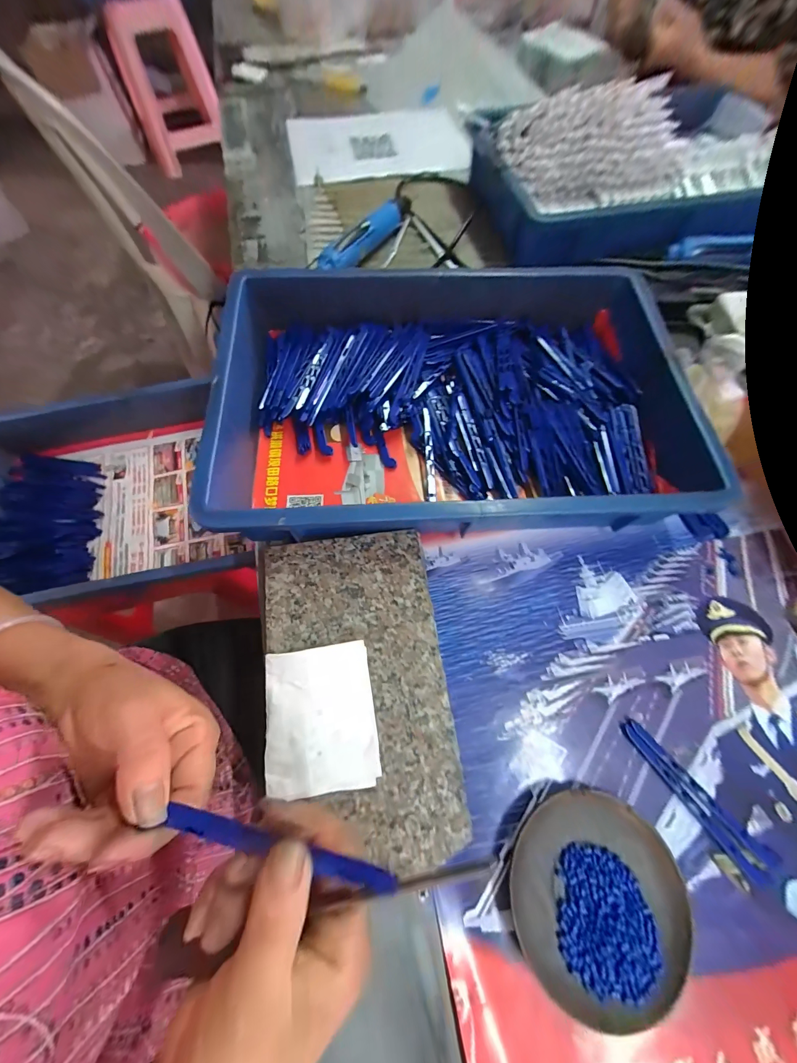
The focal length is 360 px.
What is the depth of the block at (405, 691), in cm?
28.1
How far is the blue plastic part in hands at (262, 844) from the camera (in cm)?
15.9
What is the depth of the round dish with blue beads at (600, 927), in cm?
23.8
